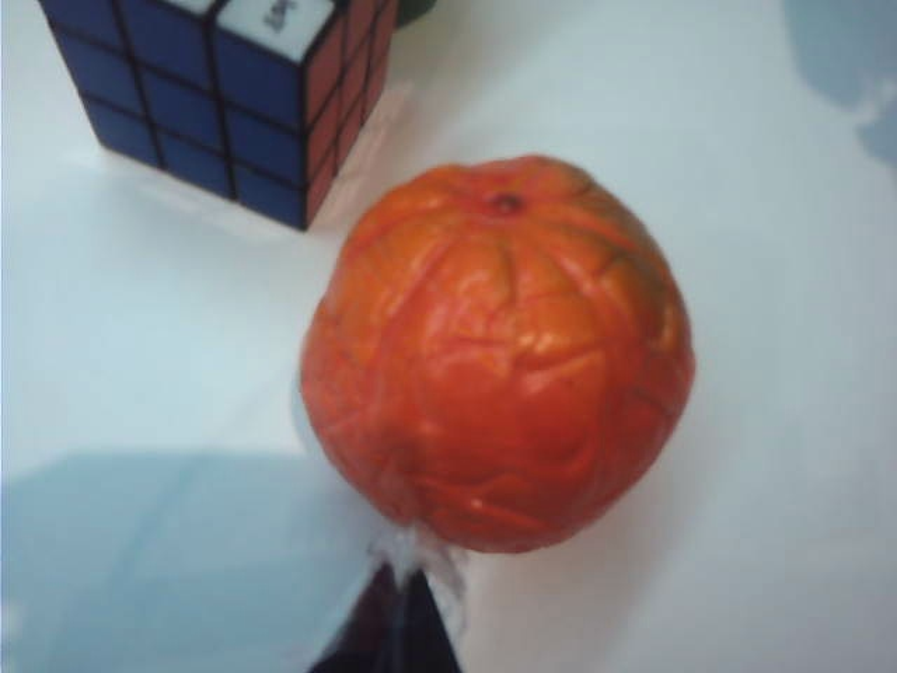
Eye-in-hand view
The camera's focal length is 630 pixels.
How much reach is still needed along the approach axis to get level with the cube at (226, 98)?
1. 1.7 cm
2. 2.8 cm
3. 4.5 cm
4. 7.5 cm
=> 4.
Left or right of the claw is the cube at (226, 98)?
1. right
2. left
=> 2.
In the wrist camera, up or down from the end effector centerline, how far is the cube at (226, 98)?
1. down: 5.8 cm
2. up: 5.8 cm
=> 2.
